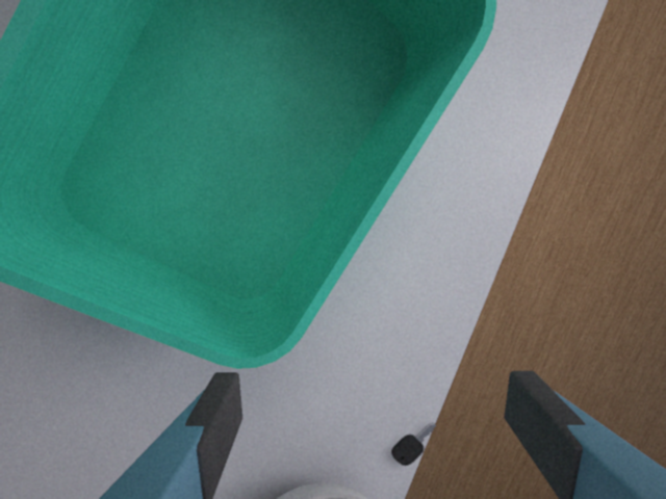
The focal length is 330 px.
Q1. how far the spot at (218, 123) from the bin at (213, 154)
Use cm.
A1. 1.7 centimetres

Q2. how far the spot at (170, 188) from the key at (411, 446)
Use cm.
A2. 27.0 centimetres

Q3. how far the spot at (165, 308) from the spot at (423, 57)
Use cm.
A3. 18.5 centimetres

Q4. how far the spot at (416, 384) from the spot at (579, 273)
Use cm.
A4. 123.0 centimetres

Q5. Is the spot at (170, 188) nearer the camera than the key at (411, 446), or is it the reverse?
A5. The spot at (170, 188)

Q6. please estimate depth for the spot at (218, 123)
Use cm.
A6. 18.1 centimetres

